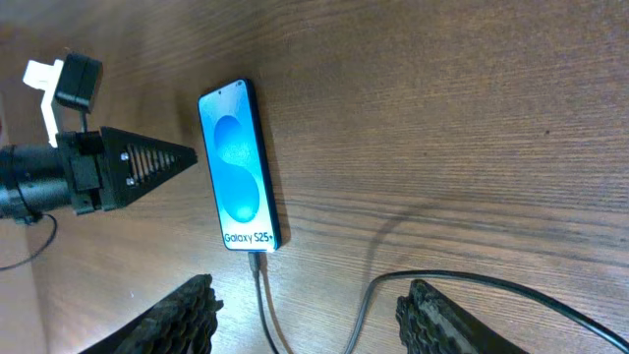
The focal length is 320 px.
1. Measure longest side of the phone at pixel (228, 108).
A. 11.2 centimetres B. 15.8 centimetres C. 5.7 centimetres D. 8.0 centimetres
B.
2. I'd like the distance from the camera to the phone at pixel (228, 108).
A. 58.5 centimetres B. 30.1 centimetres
B.
